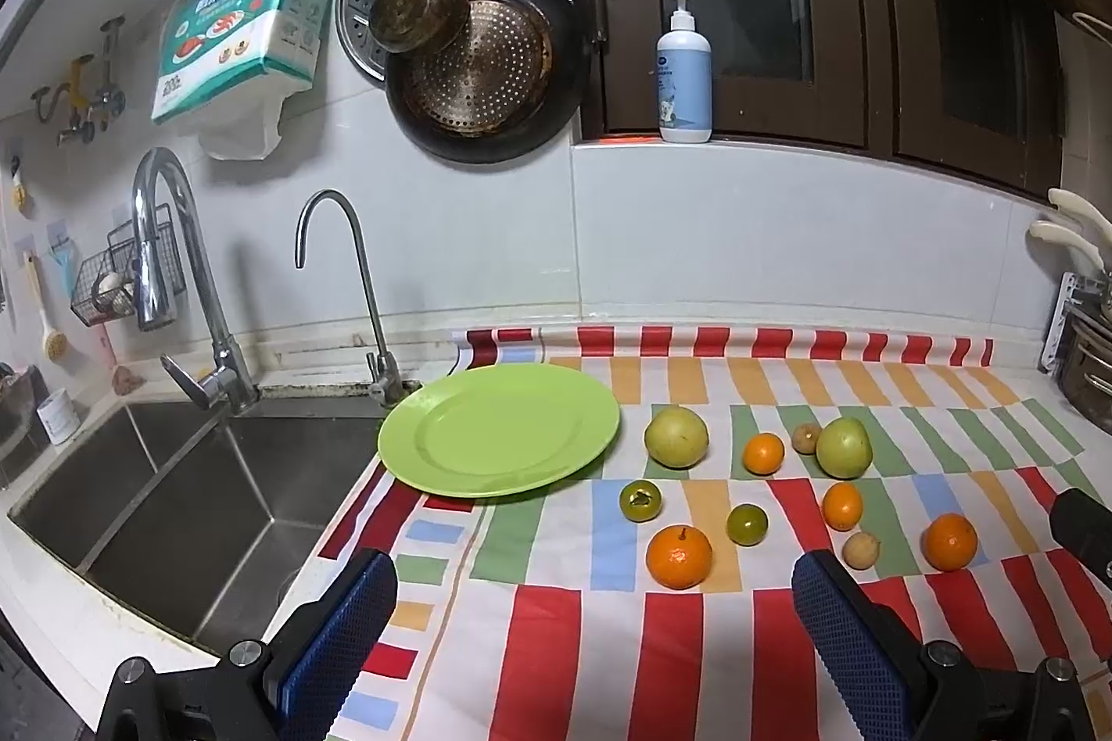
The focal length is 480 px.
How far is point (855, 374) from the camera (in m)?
0.507
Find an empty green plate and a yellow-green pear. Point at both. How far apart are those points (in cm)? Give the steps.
Empty green plate: at (500, 430), depth ≈ 43.7 cm
Yellow-green pear: at (676, 436), depth ≈ 36.5 cm
Offset across the image ≈ 14.9 cm
Depth offset = 43.7 - 36.5 = 7.2 cm
Distance = √(offset across the image² + depth offset²) = √(14.9² + 7.2²) = 16.5 cm
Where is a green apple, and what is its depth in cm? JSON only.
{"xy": [843, 448], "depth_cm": 34.0}
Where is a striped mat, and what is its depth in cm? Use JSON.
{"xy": [679, 667], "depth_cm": 23.6}
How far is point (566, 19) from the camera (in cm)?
35.9
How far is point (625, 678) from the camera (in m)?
0.233
